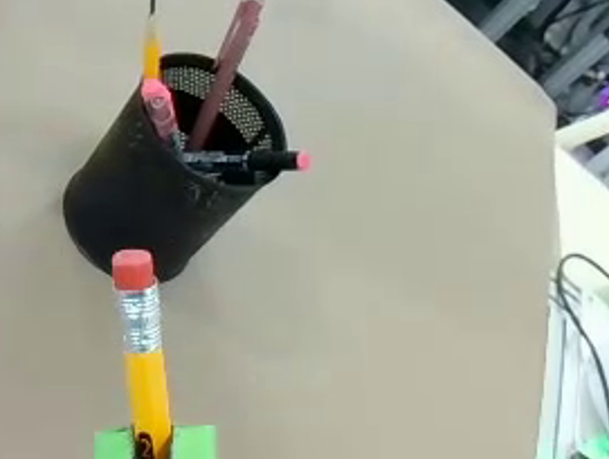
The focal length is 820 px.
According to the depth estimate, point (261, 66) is 607 mm from the camera.
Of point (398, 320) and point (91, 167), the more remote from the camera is point (398, 320).
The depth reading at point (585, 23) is 2501 mm.
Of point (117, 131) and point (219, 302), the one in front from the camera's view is point (117, 131).
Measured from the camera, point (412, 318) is 561 mm away.
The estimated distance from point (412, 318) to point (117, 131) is 262 mm.
